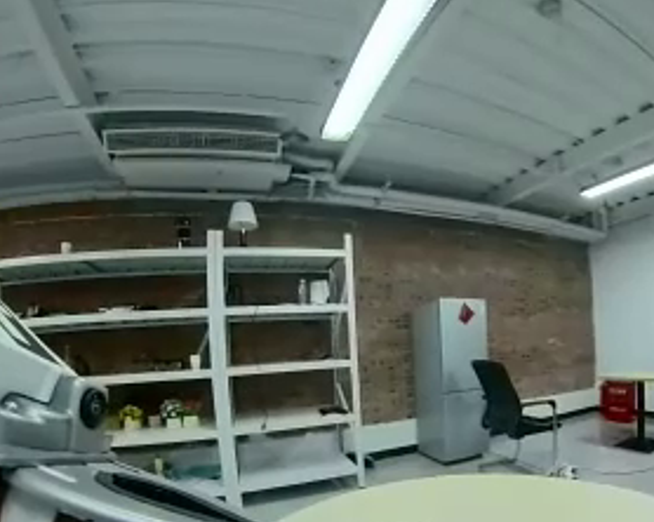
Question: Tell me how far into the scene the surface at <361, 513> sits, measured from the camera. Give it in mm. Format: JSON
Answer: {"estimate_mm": 652}

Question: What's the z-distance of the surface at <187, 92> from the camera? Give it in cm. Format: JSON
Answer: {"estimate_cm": 249.5}

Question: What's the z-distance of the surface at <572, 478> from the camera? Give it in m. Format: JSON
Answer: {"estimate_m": 1.909}

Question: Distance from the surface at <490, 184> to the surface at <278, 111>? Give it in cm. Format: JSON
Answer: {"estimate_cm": 245.1}

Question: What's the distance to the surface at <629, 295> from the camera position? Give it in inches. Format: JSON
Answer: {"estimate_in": 147.3}

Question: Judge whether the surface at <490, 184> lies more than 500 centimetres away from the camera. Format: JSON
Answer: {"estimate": false}

